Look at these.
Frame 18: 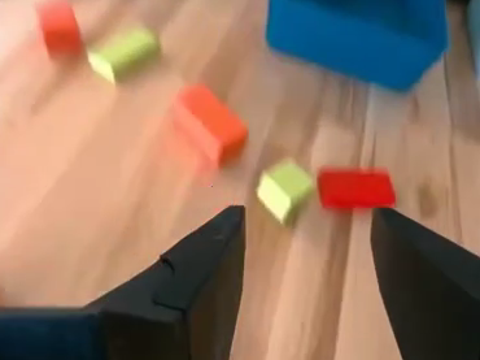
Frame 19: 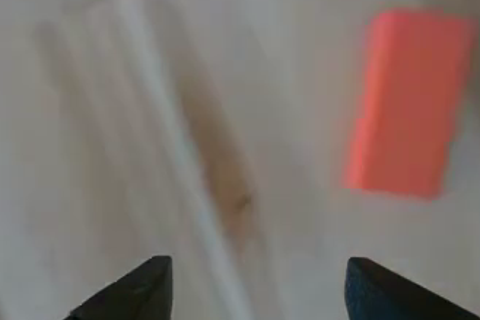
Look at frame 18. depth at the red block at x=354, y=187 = 34 cm
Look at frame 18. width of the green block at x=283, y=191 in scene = 4 cm
